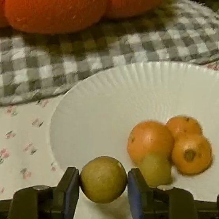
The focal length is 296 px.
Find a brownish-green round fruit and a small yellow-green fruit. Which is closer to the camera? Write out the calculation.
Brownish-green round fruit: pixel (102, 178), depth ~ 14.4 cm
Small yellow-green fruit: pixel (157, 167), depth ~ 21.8 cm
Depths: 14.4 < 21.8
Answer: brownish-green round fruit
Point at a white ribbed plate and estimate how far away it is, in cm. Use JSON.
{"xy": [147, 85], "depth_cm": 32.6}
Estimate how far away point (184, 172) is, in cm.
23.5
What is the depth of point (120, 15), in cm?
37.9
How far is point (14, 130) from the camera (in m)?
0.310
